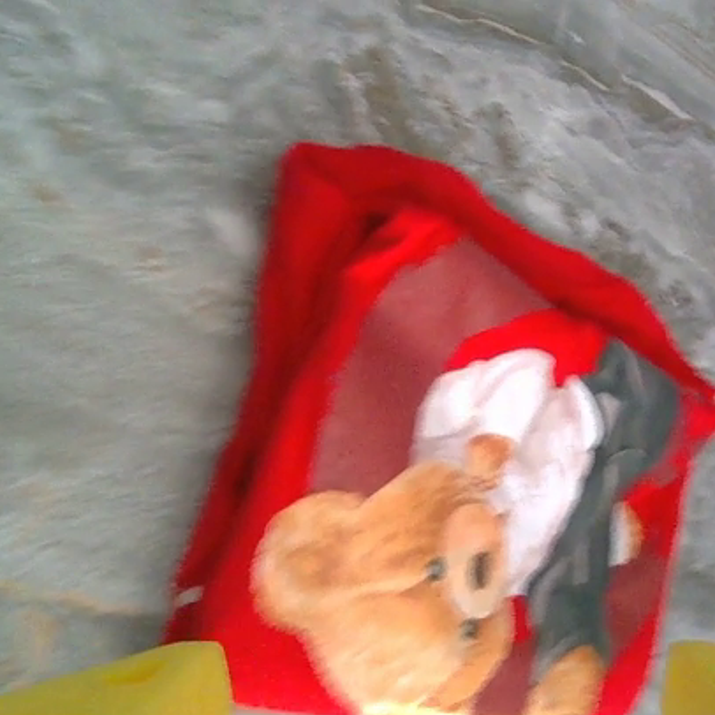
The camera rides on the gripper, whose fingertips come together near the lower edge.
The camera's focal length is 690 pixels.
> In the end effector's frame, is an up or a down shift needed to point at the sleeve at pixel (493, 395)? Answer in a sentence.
To aim directly at the sleeve at pixel (493, 395), the end effector must shift, in its own frame, down.
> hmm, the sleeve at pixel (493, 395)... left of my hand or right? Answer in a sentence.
For alignment with the sleeve at pixel (493, 395), the direction of travel is right.
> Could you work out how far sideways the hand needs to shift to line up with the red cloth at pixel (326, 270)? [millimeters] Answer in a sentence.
Measured left/right from the fingertips, the red cloth at pixel (326, 270) sits 39 millimeters left.
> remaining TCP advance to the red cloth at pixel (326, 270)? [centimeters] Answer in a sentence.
Along the gripper's pointing direction, the red cloth at pixel (326, 270) lies ahead of the fingertips by 16.1 centimeters.
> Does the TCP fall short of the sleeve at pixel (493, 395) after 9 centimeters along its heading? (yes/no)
yes
